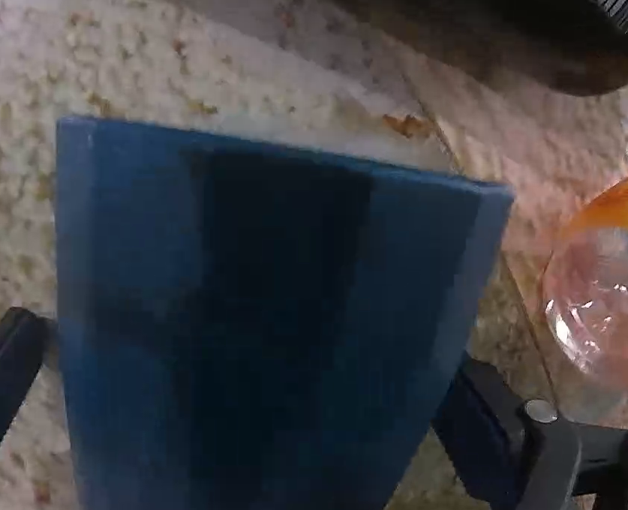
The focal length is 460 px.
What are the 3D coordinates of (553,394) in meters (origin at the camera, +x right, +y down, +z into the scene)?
(0.097, 0.058, 0.161)

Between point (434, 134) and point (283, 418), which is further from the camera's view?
point (434, 134)

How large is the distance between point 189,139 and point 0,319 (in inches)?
3.81

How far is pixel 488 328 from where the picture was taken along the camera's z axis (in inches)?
5.67

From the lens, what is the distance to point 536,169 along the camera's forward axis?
0.141m

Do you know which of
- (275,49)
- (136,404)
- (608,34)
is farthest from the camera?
(275,49)

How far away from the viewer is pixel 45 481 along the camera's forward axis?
0.368ft

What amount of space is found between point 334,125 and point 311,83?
0.013m

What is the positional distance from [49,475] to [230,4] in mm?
147

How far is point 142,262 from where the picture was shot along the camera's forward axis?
0.153 ft

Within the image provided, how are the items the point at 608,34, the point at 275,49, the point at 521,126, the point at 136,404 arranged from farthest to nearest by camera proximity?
the point at 521,126
the point at 275,49
the point at 608,34
the point at 136,404

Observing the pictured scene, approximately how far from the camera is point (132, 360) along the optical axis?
0.167 feet

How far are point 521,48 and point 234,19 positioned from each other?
0.074m

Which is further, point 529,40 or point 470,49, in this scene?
point 470,49

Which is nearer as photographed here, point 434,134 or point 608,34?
point 608,34

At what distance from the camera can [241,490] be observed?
0.198 feet

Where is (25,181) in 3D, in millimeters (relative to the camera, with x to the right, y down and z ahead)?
(-72, -17, 98)

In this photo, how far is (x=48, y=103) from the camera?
0.096 meters

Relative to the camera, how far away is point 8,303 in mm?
102

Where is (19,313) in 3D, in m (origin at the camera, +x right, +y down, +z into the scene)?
(-0.071, 0.017, 0.097)

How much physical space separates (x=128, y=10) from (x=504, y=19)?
0.303 ft

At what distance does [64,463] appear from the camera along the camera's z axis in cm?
11.3

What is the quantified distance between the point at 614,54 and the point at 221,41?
0.326ft
